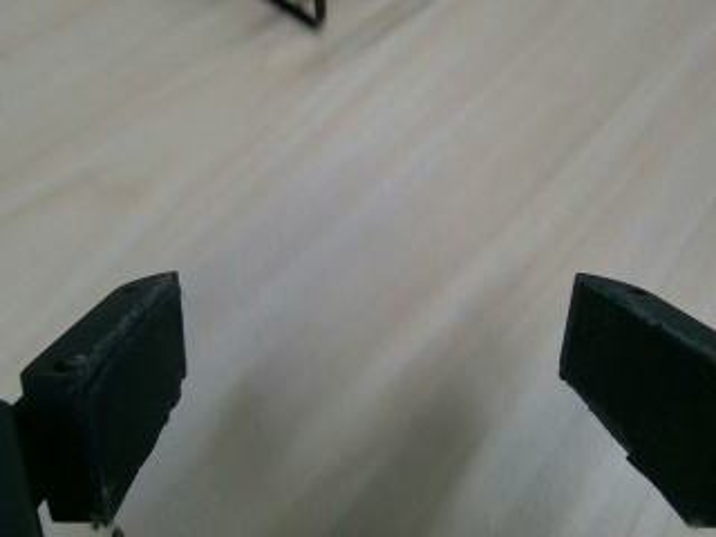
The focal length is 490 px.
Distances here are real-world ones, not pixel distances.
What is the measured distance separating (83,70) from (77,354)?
141 millimetres

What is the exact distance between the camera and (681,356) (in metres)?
0.072

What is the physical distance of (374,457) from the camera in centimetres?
11.8

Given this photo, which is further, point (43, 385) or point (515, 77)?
point (515, 77)

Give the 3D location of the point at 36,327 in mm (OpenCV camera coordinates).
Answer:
(-86, 16, 124)

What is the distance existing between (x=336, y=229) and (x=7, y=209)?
99mm

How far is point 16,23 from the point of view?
17.2 cm

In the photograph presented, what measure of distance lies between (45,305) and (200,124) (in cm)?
7.3

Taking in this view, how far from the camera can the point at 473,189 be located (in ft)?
0.505

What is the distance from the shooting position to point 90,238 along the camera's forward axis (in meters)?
0.137

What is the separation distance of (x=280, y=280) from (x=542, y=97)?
0.373 ft

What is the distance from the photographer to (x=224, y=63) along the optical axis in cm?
17.0

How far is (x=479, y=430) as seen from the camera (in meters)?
0.122

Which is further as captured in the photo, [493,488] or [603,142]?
[603,142]

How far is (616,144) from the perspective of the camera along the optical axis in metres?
0.166

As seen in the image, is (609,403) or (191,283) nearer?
(609,403)

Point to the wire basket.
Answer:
(298, 10)

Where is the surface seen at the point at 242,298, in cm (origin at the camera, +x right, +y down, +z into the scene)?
(-3.2, 0.8, 13.2)
